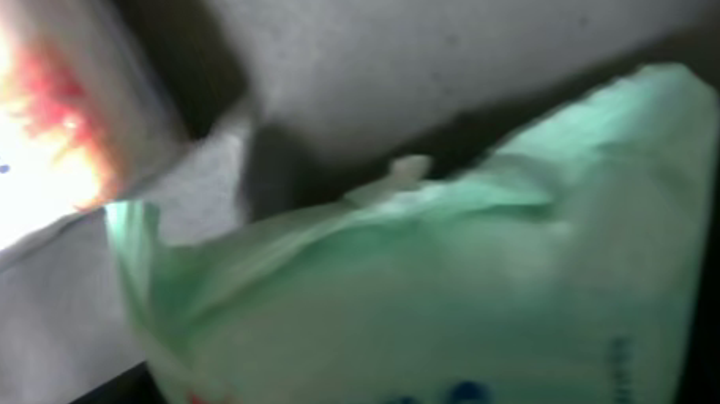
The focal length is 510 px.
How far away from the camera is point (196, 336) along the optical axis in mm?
60

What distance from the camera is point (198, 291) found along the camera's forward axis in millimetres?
62

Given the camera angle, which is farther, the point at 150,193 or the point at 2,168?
the point at 150,193

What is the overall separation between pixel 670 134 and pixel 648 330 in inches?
0.90

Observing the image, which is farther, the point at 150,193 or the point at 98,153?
the point at 150,193

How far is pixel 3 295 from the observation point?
10.3 cm

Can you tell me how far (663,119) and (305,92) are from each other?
48mm

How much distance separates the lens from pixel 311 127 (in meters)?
0.079

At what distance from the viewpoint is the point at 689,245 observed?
56mm

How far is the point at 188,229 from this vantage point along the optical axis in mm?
90

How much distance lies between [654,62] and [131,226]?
7.3 cm

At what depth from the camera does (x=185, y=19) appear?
0.076m

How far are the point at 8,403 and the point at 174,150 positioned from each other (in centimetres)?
7.9

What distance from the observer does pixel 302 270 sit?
0.059 meters

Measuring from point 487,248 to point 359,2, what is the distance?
0.127 ft

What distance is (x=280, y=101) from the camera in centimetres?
7.8

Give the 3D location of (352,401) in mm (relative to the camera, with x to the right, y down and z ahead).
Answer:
(-1, 22, 57)

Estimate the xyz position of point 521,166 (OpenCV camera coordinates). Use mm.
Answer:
(19, -4, 60)

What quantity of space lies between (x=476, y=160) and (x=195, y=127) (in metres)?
0.043

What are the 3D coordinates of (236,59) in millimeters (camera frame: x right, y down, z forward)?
(-18, -21, 77)
